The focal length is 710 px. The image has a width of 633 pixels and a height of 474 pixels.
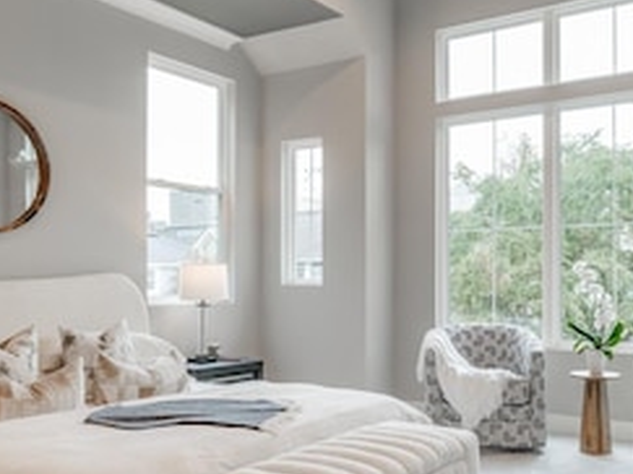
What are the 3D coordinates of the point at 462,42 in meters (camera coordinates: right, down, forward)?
(1.22, -1.56, 5.88)

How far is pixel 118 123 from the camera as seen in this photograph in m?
5.09

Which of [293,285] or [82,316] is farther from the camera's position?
[293,285]

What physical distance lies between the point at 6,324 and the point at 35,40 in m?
1.76

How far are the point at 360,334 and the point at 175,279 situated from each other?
1484 millimetres

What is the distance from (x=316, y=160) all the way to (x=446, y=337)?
6.35 ft

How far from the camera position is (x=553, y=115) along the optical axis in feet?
17.5

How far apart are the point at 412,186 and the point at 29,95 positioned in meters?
2.90

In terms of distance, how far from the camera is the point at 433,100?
231 inches

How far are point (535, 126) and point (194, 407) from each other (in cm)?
362

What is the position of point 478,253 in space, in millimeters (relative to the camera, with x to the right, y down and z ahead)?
(1313, 149, 5628)

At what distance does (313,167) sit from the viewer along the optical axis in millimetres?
6034

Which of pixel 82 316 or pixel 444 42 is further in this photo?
pixel 444 42

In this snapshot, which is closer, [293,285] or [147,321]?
[147,321]

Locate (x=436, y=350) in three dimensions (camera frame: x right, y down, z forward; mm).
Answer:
(836, 785, 4782)

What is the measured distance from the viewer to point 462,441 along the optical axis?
295 centimetres

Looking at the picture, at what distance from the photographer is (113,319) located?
467cm

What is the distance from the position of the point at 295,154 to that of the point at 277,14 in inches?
47.3

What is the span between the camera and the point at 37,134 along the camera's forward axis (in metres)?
4.59

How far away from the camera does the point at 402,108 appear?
602 centimetres

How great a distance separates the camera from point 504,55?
5612mm
